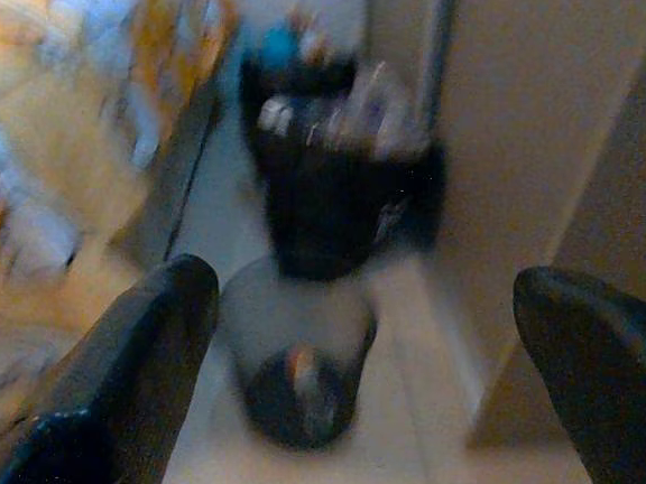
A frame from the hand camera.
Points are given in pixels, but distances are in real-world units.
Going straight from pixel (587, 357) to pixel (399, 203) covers 96.3 cm.
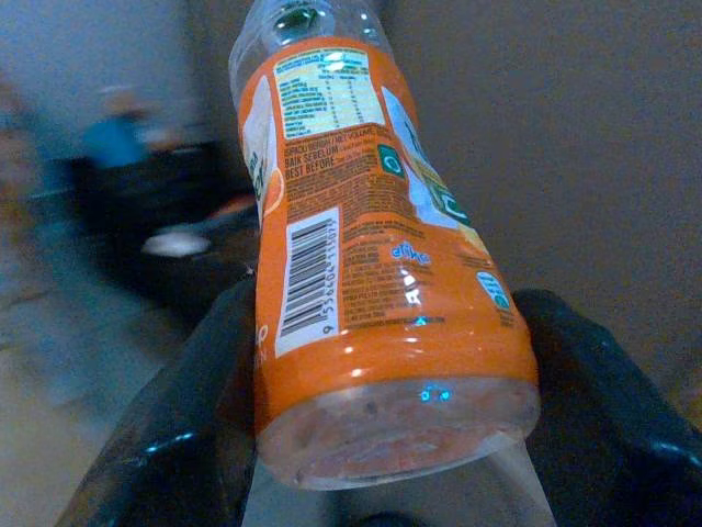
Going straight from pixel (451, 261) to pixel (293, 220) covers 3.0 cm.
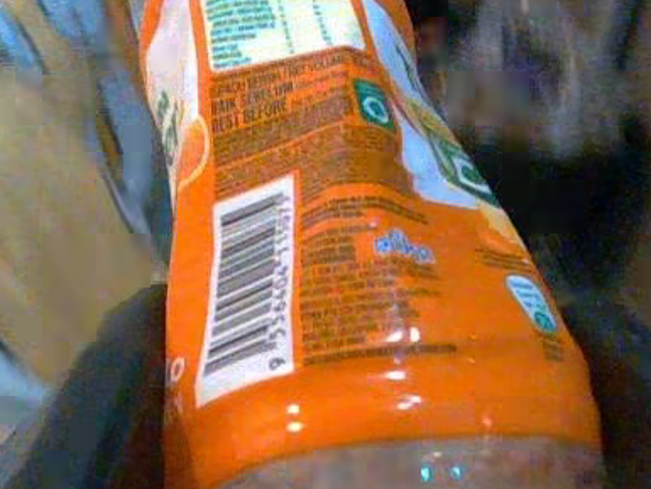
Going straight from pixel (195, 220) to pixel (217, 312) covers 1.6 cm.
